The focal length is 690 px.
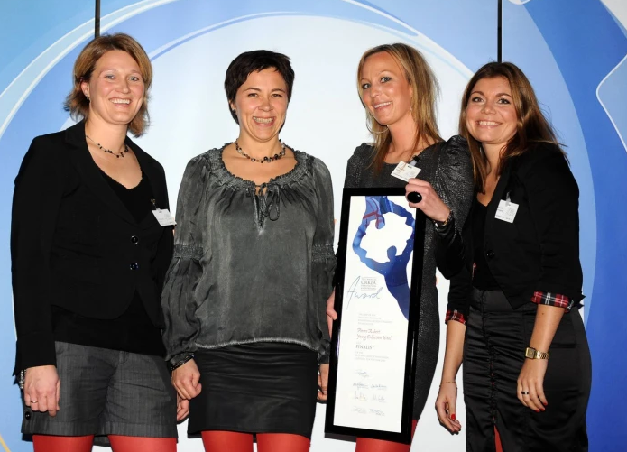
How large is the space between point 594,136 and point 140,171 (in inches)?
95.0

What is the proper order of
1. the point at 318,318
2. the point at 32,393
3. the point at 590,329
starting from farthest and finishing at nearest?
the point at 590,329 > the point at 318,318 > the point at 32,393

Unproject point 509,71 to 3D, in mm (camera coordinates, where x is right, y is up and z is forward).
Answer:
(819, 646, 2888)

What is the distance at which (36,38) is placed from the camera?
349 cm

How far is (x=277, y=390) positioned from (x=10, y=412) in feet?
4.97

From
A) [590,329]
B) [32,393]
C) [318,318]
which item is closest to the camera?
[32,393]

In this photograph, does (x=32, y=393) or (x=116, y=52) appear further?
(x=116, y=52)

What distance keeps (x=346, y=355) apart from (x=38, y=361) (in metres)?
1.18

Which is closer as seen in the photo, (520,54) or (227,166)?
(227,166)

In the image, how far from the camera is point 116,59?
2.93 m

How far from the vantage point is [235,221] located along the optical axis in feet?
9.35

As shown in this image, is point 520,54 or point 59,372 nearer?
point 59,372

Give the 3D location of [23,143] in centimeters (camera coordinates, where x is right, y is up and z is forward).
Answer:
(-146, 41, 345)

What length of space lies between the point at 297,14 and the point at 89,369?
212 cm

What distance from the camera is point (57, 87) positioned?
11.4 feet

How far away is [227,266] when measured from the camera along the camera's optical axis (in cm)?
284

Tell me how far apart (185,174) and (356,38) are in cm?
129

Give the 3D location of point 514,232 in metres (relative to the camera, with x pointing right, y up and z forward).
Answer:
(0.79, -0.02, 2.70)

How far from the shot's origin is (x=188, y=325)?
2.82 meters

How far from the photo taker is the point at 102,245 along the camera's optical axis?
268cm

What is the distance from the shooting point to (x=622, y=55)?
12.5 feet

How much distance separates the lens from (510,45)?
3723mm

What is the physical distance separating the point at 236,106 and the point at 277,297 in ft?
2.87
